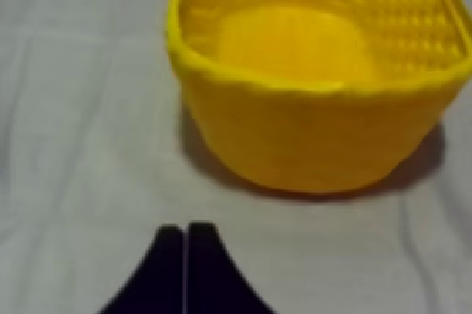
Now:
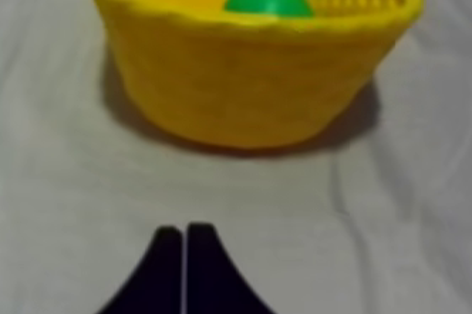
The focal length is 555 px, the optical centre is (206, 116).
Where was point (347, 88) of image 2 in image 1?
[412, 137]
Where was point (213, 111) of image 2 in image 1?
[288, 163]
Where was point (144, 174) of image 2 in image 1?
[223, 221]
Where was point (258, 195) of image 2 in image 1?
[330, 238]
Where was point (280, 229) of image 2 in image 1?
[351, 271]
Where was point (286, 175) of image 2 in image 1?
[357, 218]
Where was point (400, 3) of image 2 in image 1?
[462, 52]
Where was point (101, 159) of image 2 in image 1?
[183, 208]
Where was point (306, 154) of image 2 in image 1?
[375, 196]
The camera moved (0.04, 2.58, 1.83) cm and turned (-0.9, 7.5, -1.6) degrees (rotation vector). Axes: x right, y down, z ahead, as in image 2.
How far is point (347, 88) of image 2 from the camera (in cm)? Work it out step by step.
Match in image 1: (412, 137)
Lens distortion: too large to triangulate
Depth ≈ 30.7 cm
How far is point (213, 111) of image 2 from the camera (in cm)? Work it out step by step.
Match in image 1: (288, 163)
Lens distortion: small
With the camera's turn undone = (288, 163) rotated by (0.9, -7.5, 1.6) degrees = (214, 155)
Shift in y = 155 - 111 = 44 px
Pixels from centre = 155 - 116 = 39 px
Depth = (focal length · move down - pixels from centre · move ahead) / shift = (555 · 2.58 - 39 · 1.83) / 44 = (1431.9 - 71.37) / 44 = 1360.53 / 44 = 30.9 cm
